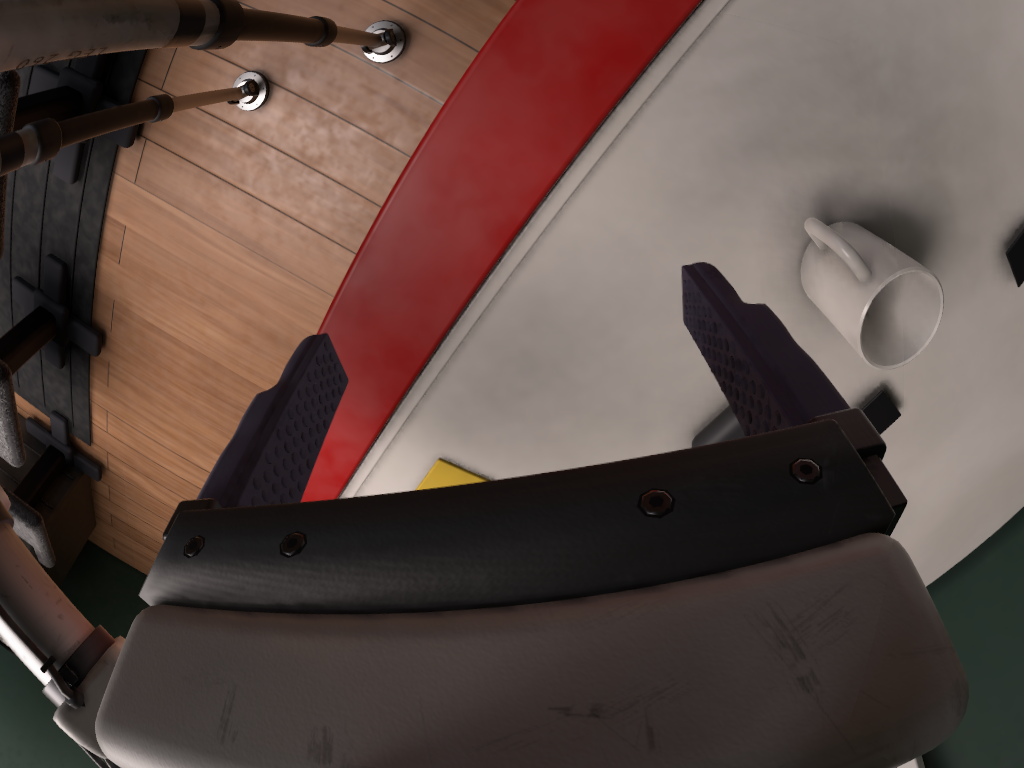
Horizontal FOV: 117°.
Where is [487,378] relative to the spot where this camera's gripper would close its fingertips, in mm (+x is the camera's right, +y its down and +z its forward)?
(-18, 14, 262)

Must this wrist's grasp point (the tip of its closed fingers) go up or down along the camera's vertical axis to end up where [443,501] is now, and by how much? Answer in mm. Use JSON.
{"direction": "down", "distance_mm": 34}

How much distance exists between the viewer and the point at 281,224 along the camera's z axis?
1.11 metres

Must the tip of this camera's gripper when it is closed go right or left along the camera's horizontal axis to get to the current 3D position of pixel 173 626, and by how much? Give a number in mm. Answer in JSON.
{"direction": "left", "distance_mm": 45}

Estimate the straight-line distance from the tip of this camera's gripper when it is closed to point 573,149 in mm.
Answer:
197

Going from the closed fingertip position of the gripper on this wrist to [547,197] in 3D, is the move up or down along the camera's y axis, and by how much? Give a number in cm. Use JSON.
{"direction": "up", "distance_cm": 10.8}

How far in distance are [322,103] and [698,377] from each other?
1.00 meters

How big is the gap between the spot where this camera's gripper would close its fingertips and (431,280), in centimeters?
21.2

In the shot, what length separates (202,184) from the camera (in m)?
1.03

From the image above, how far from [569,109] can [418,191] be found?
0.11 metres

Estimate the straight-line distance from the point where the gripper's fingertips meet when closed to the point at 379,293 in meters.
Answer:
0.23

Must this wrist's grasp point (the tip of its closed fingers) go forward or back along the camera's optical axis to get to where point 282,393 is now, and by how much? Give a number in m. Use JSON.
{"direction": "back", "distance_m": 0.026}

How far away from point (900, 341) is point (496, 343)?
1.040 feet

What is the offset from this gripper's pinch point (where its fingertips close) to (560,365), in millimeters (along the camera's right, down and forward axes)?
(42, 3, 253)

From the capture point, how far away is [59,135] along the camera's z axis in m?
0.39

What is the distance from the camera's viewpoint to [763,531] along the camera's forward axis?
5.2cm

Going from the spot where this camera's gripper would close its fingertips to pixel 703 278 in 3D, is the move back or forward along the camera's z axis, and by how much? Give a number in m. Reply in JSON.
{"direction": "back", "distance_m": 0.022}

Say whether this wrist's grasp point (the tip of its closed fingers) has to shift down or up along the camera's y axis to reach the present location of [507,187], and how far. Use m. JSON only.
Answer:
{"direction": "up", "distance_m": 0.110}

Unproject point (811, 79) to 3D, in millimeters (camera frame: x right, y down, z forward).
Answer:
(208, -212, 258)

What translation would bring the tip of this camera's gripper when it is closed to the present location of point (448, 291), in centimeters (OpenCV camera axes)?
(-4.3, -4.8, 20.2)
